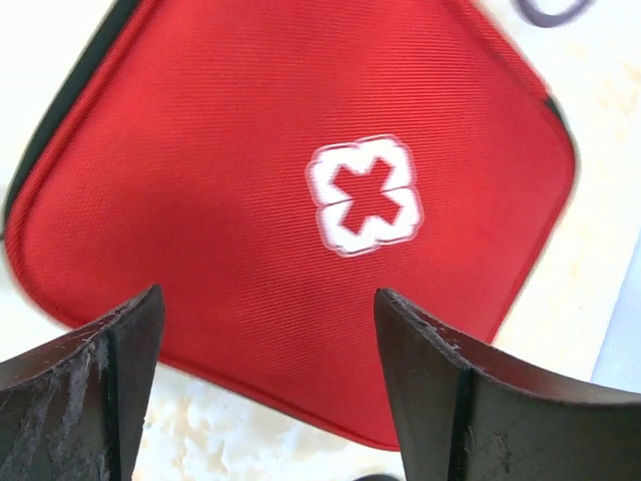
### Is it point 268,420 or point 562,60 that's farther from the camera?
The farther one is point 562,60.

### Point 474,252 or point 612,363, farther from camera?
Point 612,363 is farther.

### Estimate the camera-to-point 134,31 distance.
Maybe 145 mm.

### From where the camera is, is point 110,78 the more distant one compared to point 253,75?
no

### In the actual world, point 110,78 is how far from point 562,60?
approx 390 mm

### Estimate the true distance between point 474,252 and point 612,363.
Roughly 347 mm.

